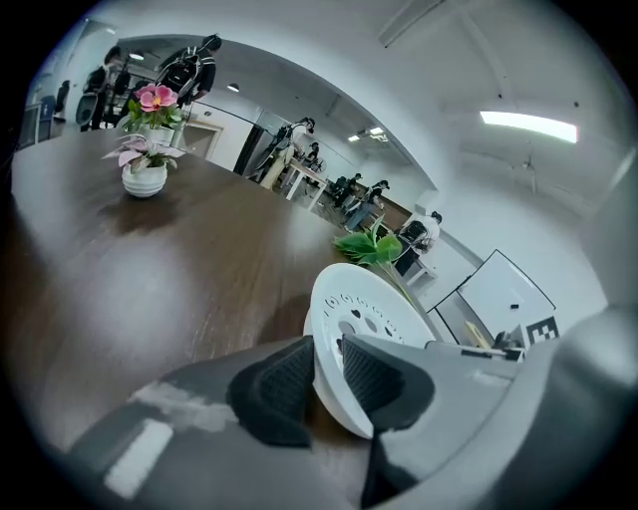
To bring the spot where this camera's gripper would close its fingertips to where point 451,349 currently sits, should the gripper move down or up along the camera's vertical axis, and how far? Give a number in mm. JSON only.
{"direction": "down", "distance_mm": 48}

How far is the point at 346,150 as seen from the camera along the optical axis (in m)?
4.807

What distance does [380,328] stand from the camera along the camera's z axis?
0.172 metres

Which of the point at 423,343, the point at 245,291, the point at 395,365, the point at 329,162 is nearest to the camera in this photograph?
the point at 395,365

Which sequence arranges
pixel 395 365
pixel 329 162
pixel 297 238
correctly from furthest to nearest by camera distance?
1. pixel 329 162
2. pixel 297 238
3. pixel 395 365

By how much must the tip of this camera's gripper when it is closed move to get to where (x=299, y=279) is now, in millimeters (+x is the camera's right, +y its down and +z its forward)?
(-39, -28, 77)

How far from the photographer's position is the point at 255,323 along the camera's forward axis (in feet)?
0.372

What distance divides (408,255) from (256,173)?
315.4cm

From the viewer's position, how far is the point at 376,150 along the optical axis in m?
4.906

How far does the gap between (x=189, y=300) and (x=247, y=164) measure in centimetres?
274.8

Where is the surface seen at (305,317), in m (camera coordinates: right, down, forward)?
(-0.019, 0.059, 0.148)

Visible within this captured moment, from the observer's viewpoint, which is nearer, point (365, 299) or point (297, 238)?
point (365, 299)

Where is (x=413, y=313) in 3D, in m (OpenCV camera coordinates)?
(0.121, 0.074, 0.183)

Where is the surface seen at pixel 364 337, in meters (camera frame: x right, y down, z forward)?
(0.028, 0.054, 0.096)

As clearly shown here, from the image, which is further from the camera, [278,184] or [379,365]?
[278,184]

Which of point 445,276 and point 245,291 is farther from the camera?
point 445,276

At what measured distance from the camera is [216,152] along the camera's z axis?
1.724 m

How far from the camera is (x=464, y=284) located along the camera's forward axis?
1.735m

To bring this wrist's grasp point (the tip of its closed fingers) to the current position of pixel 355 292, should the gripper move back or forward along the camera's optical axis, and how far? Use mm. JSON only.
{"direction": "forward", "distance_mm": 69}

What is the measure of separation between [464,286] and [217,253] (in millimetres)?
2711

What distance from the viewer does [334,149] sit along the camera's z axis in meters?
4.765

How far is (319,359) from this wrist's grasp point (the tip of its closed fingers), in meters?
0.026

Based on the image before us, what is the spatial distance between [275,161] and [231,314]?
262.4cm

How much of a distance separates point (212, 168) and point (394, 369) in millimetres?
462

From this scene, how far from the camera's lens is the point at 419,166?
2.302 meters

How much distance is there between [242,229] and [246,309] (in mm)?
122

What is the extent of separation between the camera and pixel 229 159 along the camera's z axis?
6.013 ft
